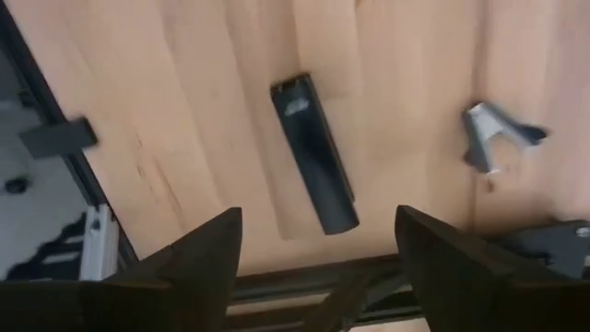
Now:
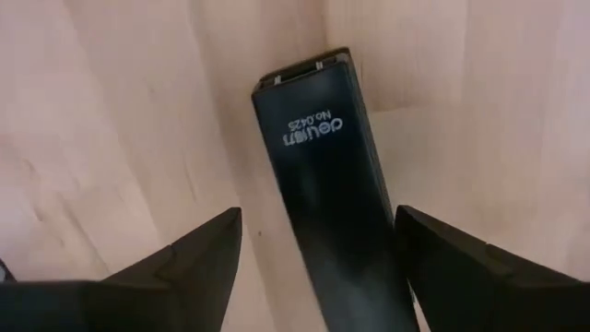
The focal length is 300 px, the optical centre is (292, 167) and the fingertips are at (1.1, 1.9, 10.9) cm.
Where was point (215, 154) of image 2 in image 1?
[244, 122]
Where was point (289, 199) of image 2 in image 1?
[291, 139]
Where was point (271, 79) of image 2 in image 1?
[278, 89]
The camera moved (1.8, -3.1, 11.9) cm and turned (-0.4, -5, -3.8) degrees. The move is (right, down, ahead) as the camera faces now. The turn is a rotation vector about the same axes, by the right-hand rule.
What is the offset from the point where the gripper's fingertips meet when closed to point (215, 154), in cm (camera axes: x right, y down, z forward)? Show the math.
Match in image 1: (244, 122)
Lens distortion: small
With the camera's turn undone = (244, 122) rotated by (0.4, 5, 3.8) degrees = (274, 118)
Parallax in x = 274 - 215 = 59 px
Pixels from centre = 274 - 292 = -18 px
Depth = (focal length * move right - pixels from centre * move ahead) / parallax = (300 * 1.8 - (-18) * 11.9) / 59 = (540 - (-214.2)) / 59 = 754.2 / 59 = 12.8 cm
Right of the camera = (x - centre x) * depth / focal length = (215 - 292) * 12.8 / 300 = -3.3 cm
Down from the camera = (y - centre y) * depth / focal length = (154 - 167) * 12.8 / 300 = -0.6 cm
From the fingertips = (right, down, depth) - fingertips = (-3.3, -0.6, 12.8) - (1.1, 1.9, 10.9) = (-4.4, -2.5, 1.9) cm
Would the fingertips close on that exact spot? no
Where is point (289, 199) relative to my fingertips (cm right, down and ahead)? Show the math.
Match in image 1: (291, 139)
Lens distortion: small
With the camera's turn undone = (291, 139) rotated by (0.4, 5, 3.8) degrees = (319, 138)
Parallax in y = 138 - 199 = -61 px
Pixels from centre = 138 - 167 = -29 px
Depth = (focal length * move down - pixels from centre * move ahead) / parallax = (300 * (-3.1) - (-29) * 11.9) / (-61) = (-930 - (-345.1)) / (-61) = -584.9 / (-61) = 9.6 cm
Right of the camera = (x - centre x) * depth / focal length = (289 - 292) * 9.6 / 300 = -0.1 cm
Down from the camera = (y - centre y) * depth / focal length = (199 - 167) * 9.6 / 300 = 1.0 cm
From the fingertips = (right, down, depth) - fingertips = (-0.1, 1.0, 9.6) - (1.1, 1.9, 10.9) = (-1.2, -0.9, -1.3) cm
Would the fingertips close on that exact spot? maybe
